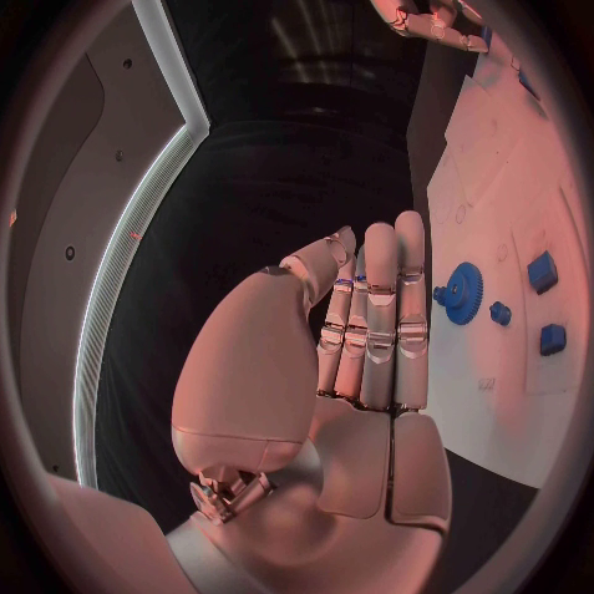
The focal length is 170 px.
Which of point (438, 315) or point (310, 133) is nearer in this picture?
point (438, 315)

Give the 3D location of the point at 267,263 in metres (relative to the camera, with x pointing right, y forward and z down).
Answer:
(-0.120, 0.661, -0.108)

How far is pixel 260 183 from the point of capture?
2.536ft

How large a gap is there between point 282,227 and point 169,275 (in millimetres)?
618

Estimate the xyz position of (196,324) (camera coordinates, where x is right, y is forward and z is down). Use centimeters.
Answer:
(-43.6, 64.9, 9.5)

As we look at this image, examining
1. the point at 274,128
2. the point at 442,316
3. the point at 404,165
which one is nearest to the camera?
the point at 442,316

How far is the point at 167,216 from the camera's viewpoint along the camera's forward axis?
84.9 cm

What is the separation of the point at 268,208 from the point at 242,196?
17.5cm

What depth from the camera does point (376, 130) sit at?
732 mm

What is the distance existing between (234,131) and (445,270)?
4.542 feet

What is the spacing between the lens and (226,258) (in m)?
0.699

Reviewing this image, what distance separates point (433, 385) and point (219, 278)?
2.446ft

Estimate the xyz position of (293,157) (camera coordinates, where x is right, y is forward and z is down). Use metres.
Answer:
(-0.022, 0.785, -0.599)

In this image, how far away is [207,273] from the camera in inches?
27.43

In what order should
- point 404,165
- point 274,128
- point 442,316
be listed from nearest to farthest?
point 442,316 → point 404,165 → point 274,128

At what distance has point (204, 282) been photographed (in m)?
0.689

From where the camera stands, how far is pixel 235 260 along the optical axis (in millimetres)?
688

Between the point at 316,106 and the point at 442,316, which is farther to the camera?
the point at 316,106

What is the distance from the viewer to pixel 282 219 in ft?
2.305

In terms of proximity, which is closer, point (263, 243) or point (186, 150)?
point (263, 243)

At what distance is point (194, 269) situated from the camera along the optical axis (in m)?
0.713

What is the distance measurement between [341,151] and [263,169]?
1.403 feet

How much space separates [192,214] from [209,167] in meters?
0.313
